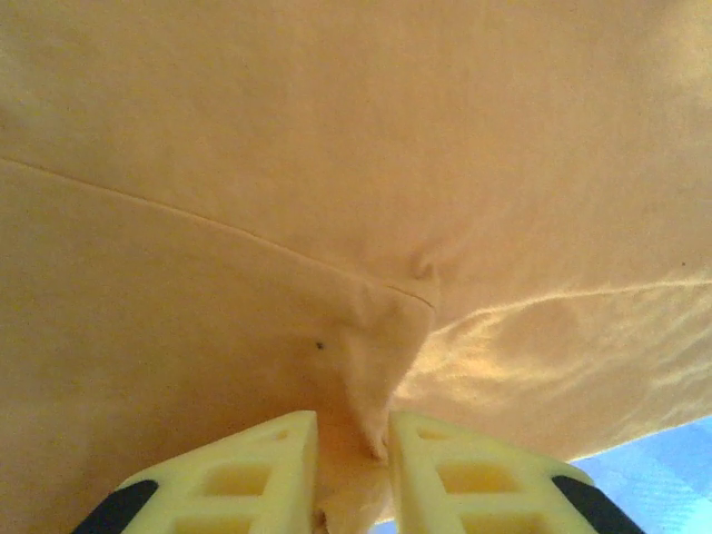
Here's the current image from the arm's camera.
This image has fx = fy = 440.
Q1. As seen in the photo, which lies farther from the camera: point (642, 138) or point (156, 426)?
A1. point (642, 138)

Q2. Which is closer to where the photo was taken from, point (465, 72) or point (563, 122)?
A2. point (465, 72)

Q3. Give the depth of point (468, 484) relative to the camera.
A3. 7.2 cm

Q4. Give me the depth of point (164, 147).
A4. 8.2 cm

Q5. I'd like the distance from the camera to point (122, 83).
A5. 7.6 cm

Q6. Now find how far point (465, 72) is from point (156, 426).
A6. 11.0 cm

